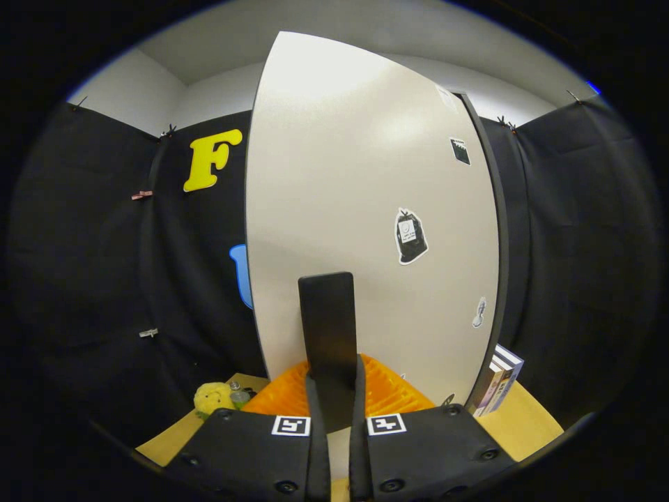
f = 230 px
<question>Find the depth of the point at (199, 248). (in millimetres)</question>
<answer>747mm.</answer>
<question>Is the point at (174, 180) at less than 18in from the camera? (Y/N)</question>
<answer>N.</answer>
